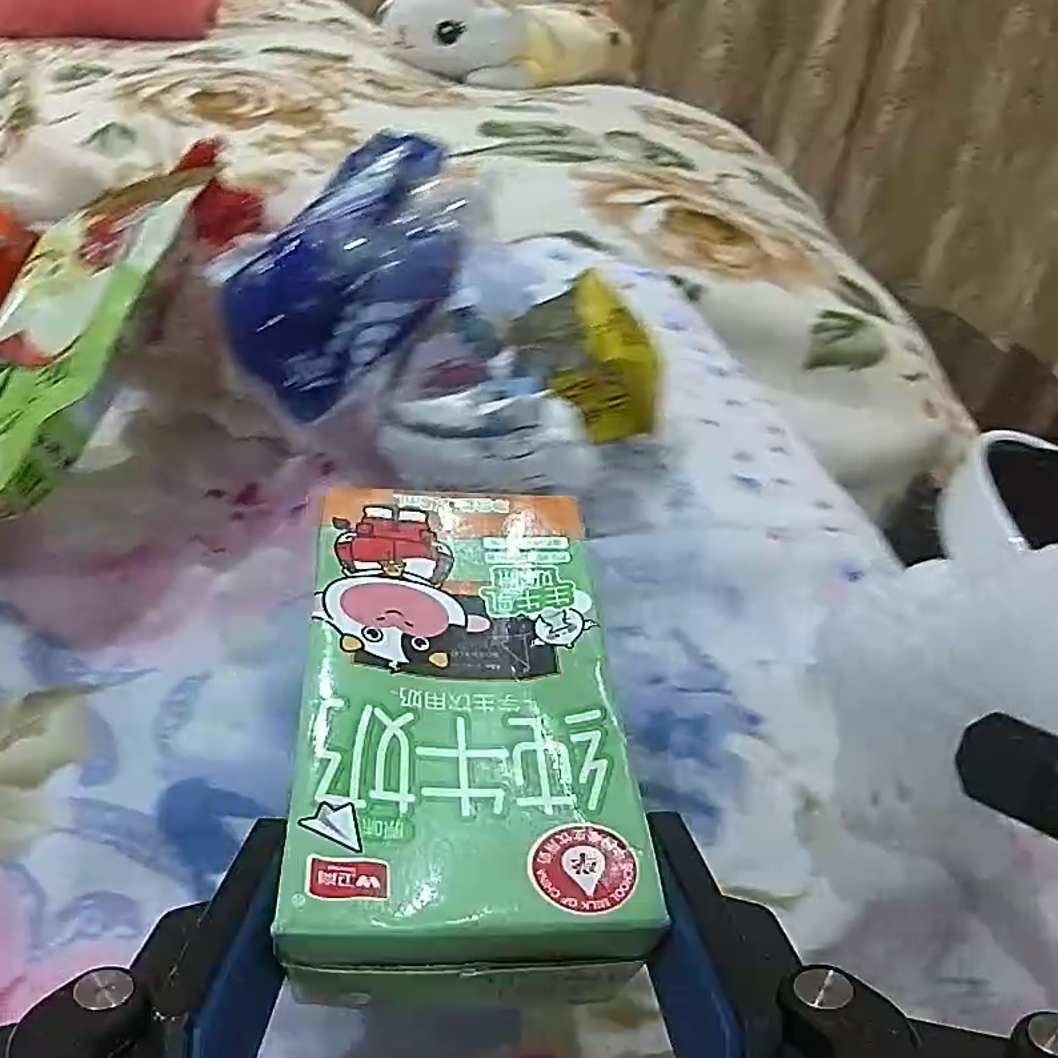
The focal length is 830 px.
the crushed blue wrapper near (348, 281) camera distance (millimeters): 182
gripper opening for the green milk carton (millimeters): 44
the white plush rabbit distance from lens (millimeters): 634
